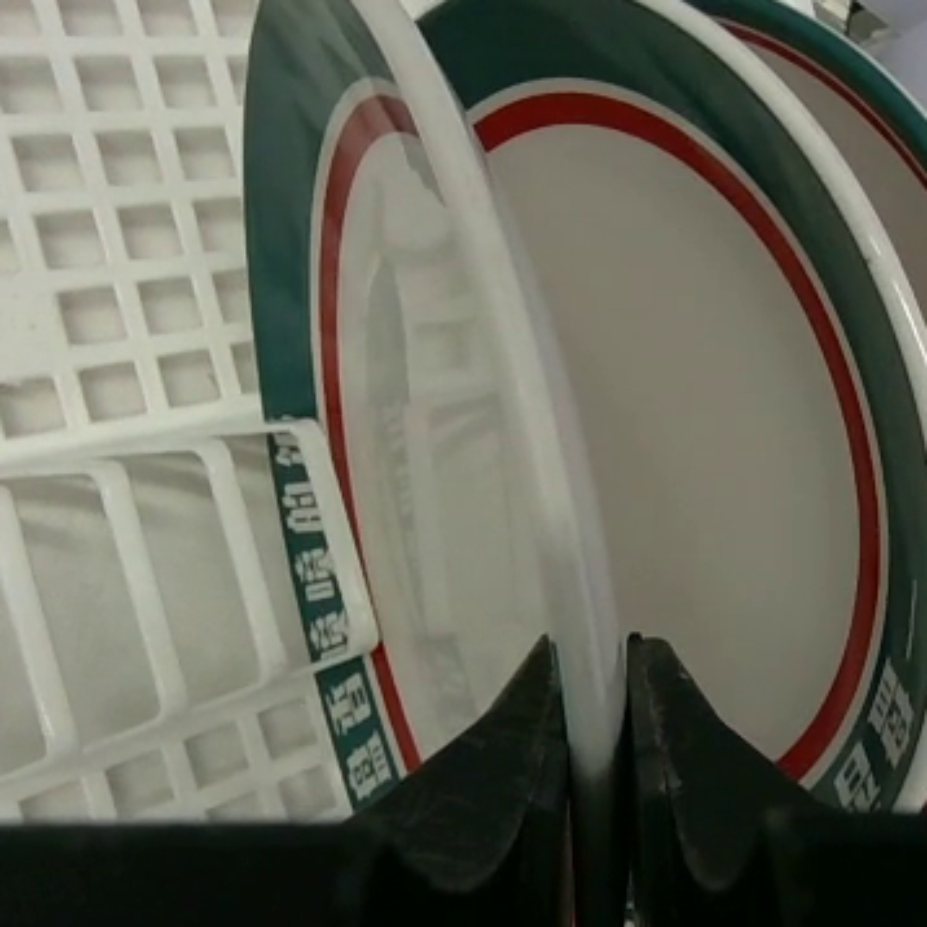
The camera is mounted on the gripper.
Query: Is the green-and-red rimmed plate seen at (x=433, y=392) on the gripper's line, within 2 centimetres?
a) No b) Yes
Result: a)
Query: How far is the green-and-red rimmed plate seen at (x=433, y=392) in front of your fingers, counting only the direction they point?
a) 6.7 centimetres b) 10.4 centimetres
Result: a)
